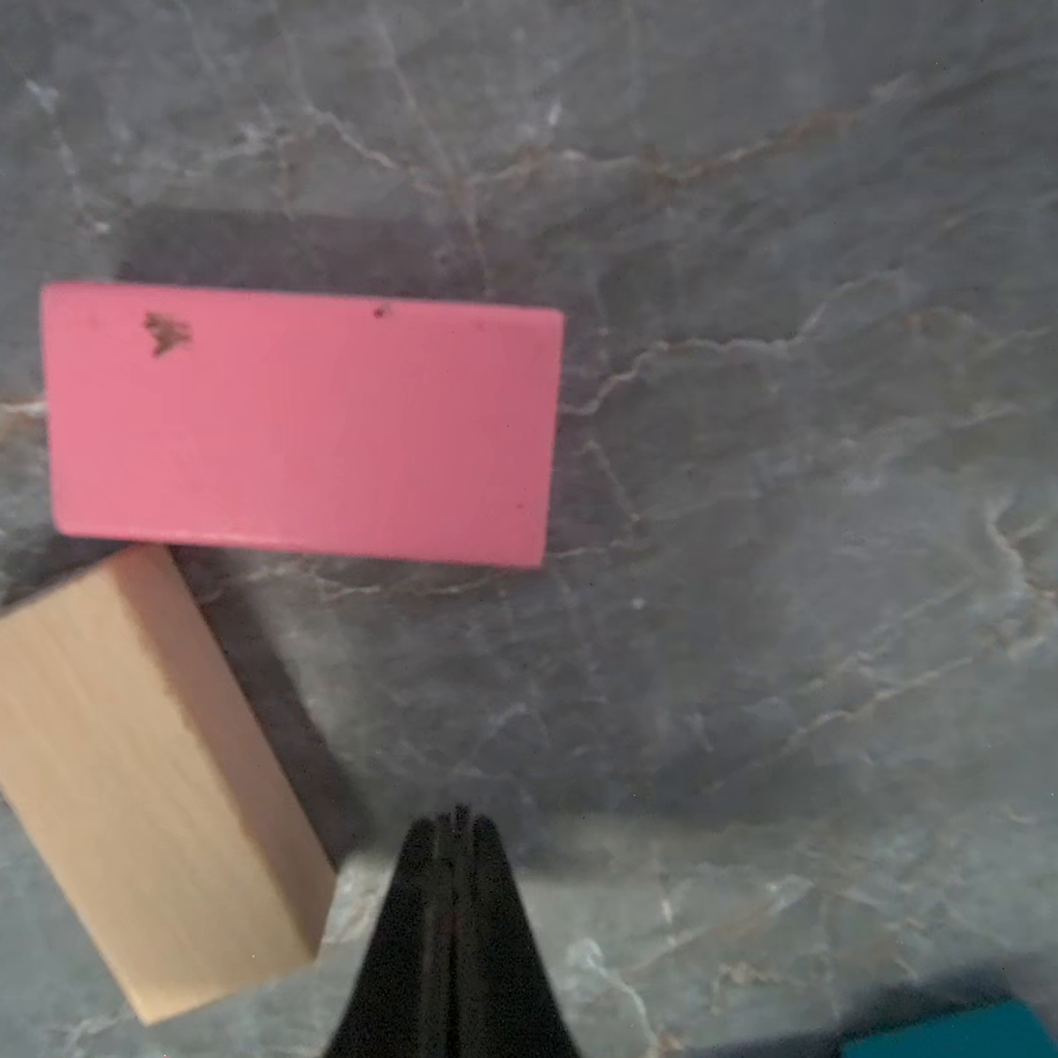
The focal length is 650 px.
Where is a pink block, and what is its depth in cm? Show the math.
Position in the image: (249, 419)
Opposite edges: (47, 405), (553, 438)
Apparent size = √((553 − 47)² + (438 − 405)²) = 507 px
Actual size ≈ 6.0 cm
Distance from the camera = focal length × actual size / apparent size = 650 × 6.0 / 507 = 7.7 cm
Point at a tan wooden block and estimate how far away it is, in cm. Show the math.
Position in the image: (94, 696)
Opposite edges: (40, 595), (249, 986)
Apparent size = √((249 − 40)² + (986 − 595)²) = 443 px
Actual size ≈ 5.8 cm
Distance from the camera = focal length × actual size / apparent size = 650 × 5.8 / 443 = 8.5 cm
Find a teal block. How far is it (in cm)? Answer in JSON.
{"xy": [990, 1047], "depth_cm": 9.9}
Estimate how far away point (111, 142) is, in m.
0.085
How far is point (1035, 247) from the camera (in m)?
0.083
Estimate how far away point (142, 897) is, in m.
0.088
